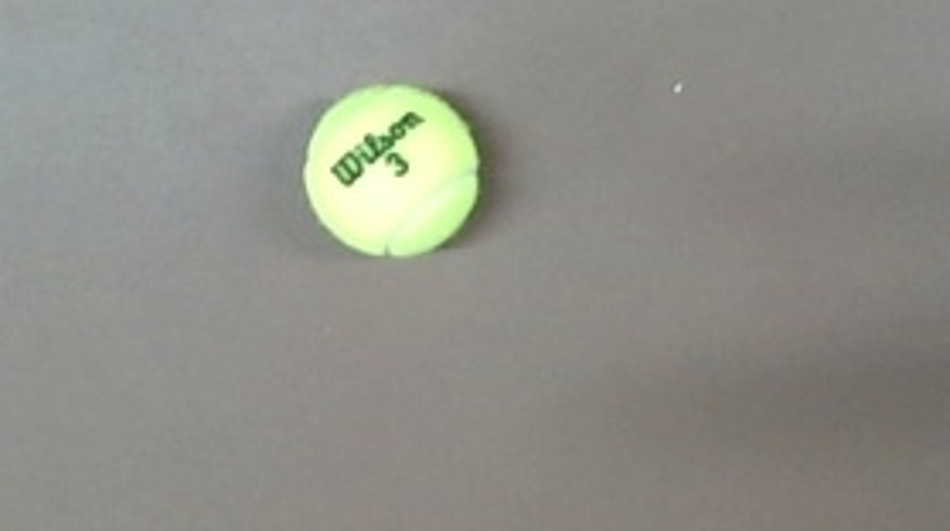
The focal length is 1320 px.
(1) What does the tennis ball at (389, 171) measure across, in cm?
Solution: That'd be about 6.8 cm.
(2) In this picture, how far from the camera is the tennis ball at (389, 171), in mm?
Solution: 506 mm, roughly.
